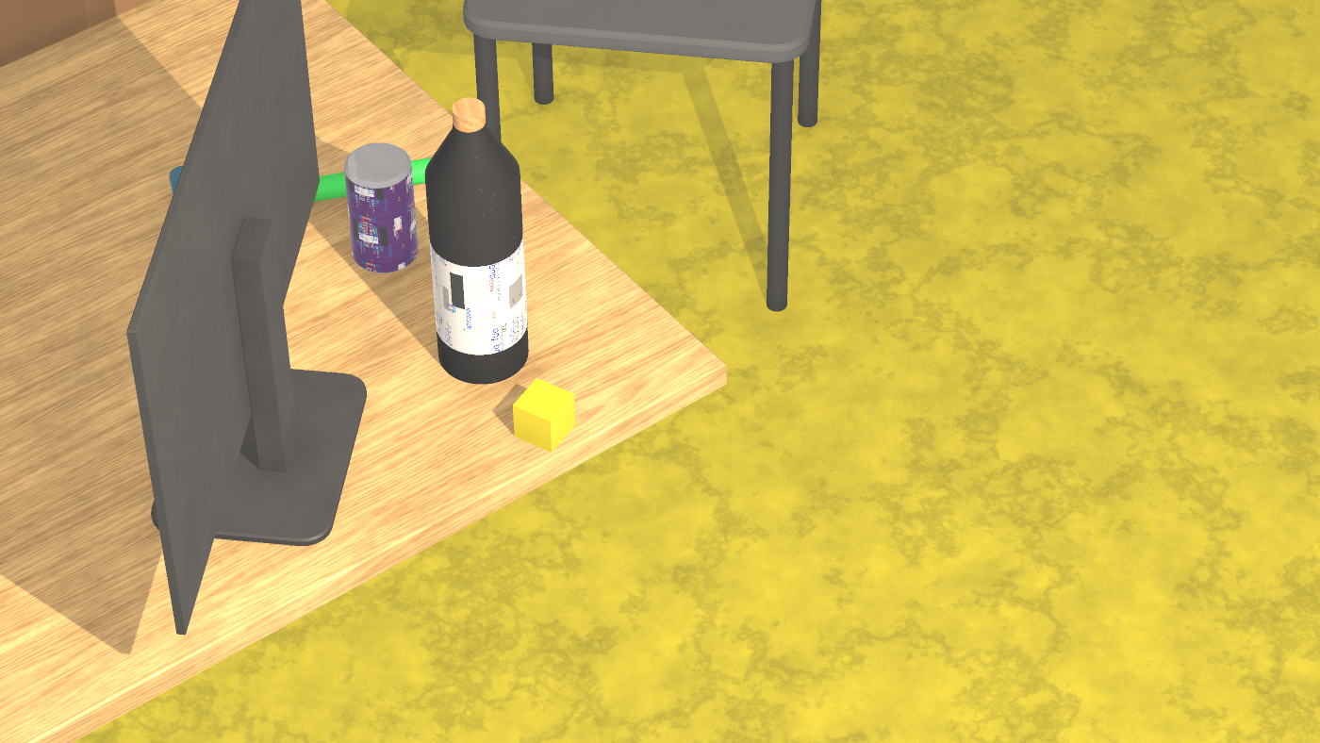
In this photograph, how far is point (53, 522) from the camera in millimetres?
3114

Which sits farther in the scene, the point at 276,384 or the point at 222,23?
the point at 222,23

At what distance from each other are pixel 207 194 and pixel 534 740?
1.307 meters

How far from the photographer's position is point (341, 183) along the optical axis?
3411 millimetres

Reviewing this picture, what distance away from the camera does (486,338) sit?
10.481ft

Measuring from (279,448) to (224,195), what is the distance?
0.306 meters

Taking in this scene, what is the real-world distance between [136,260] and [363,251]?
233 millimetres

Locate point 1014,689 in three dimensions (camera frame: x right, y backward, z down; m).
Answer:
(0.427, -4.043, 0.383)

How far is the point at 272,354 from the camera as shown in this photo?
9.973 ft

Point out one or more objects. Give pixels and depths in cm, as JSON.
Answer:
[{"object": "bottle", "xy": [477, 251], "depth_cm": 311.5}, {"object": "cube", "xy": [544, 415], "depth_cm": 314.9}]

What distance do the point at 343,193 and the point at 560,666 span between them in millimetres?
874

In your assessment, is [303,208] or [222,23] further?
[222,23]

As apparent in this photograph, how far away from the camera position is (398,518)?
10.220 ft

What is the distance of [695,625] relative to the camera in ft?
13.513

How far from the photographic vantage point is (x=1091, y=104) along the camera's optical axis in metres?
4.807

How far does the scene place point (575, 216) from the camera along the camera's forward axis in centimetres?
464.6

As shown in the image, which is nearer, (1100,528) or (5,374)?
(5,374)

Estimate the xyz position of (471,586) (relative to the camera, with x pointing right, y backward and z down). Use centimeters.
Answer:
(-23.3, -416.6, 26.7)
